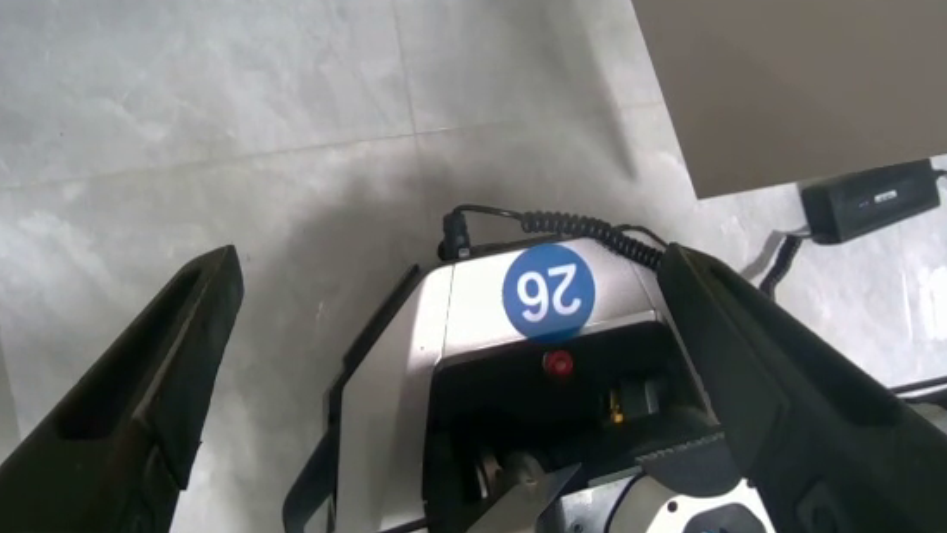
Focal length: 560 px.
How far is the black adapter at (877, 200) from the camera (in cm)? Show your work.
Real span ≈ 21.7 cm
Edges: (807, 218), (936, 186)
Apparent span = √((936 - 807)² + (218 - 186)²) = 133 px
Depth = focal length · real span / apparent span = 560 · 21.7 / 133 = 91.4 cm
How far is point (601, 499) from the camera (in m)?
0.357
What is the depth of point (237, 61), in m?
0.735
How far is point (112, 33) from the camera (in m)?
0.702
